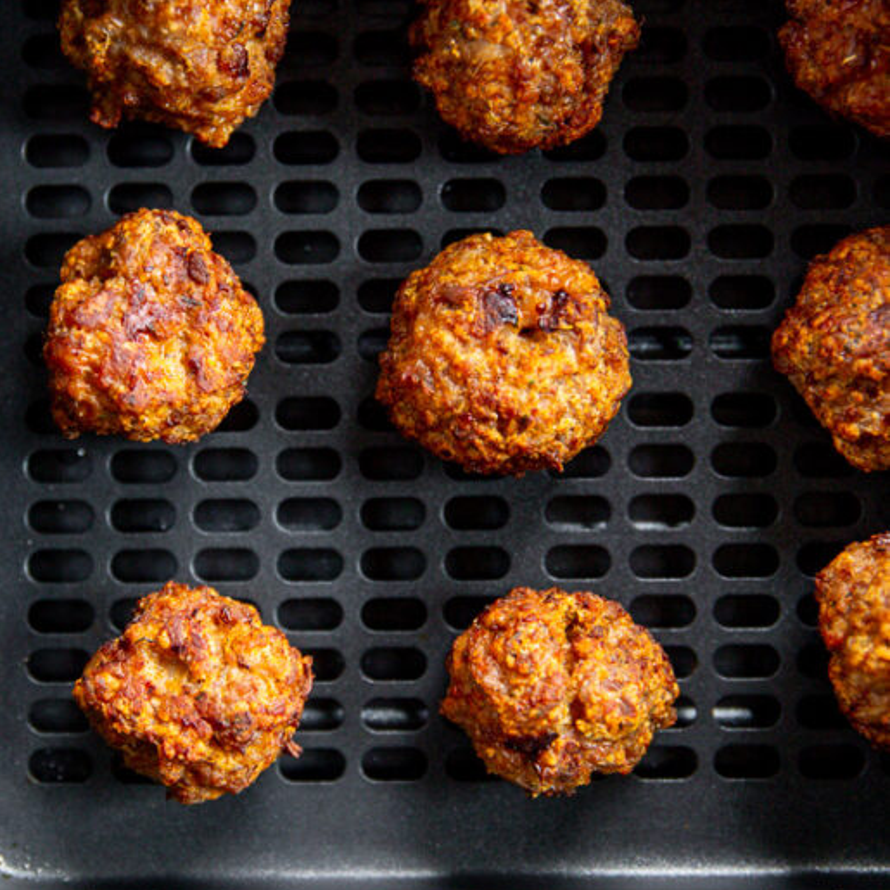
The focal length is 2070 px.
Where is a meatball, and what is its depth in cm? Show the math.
Pixel: (503, 355)
Opposite edges: (389, 339), (628, 374)
Size in pixels = √((628 − 389)² + (374 − 339)²) = 242 px
Physical size ≈ 4.0 cm
Depth = focal length × physical size ÷ size in pixels = 2070 × 4.0 ÷ 242 = 34.2 cm
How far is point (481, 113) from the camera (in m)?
0.347
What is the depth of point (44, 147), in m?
0.365
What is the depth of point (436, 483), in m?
0.363
